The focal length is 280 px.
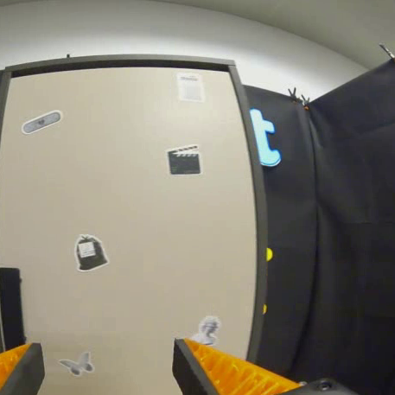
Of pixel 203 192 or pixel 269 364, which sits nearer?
pixel 203 192

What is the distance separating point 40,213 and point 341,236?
102.7cm

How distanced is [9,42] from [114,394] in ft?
4.618

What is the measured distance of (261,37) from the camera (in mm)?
1360

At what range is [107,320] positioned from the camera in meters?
0.314

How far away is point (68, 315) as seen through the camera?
303 mm

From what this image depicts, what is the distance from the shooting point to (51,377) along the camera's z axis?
0.277 m

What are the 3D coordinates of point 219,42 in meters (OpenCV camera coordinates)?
(0.179, -0.896, 1.242)

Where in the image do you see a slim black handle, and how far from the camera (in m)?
(11, 306), 0.280 m

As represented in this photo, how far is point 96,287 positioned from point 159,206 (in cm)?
14.1

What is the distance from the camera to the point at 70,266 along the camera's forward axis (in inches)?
12.41

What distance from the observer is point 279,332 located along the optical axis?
1.005 meters

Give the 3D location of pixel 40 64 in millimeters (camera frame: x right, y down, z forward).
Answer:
(-227, -256, 357)

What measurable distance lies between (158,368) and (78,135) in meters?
0.385

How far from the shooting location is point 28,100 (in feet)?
1.129

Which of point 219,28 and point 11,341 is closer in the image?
point 11,341

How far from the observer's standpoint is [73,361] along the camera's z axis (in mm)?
292

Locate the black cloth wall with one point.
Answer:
(379, 231)

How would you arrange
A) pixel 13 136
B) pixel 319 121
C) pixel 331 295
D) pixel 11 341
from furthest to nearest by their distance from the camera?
pixel 319 121, pixel 331 295, pixel 13 136, pixel 11 341
